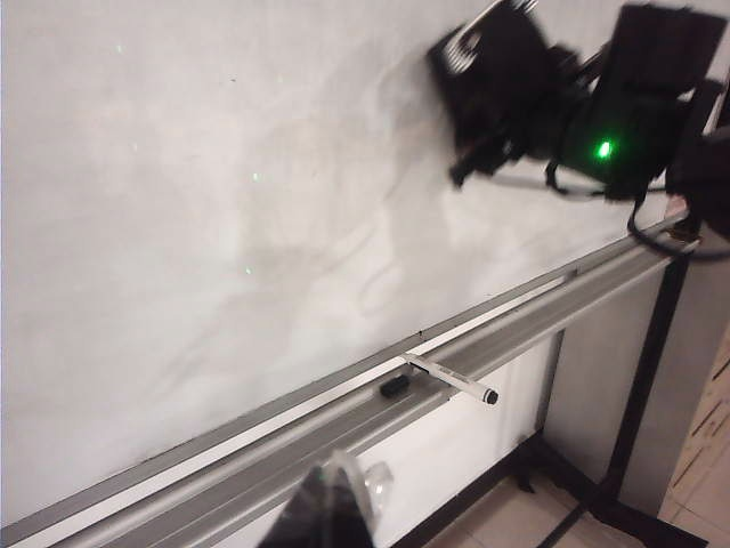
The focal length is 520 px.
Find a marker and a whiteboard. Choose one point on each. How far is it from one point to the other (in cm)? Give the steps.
Marker: at (475, 388), depth ≈ 55.3 cm
Whiteboard: at (234, 217), depth ≈ 39.4 cm
Offset in the image plane ≈ 27.0 cm
Depth offset = 55.3 − 39.4 = 15.9 cm
Total distance = √(offset in the image plane² + depth offset²) = √(27.0² + 15.9²) = 31.3 cm
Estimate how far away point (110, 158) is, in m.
0.320
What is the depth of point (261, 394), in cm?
48.9
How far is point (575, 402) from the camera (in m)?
1.708
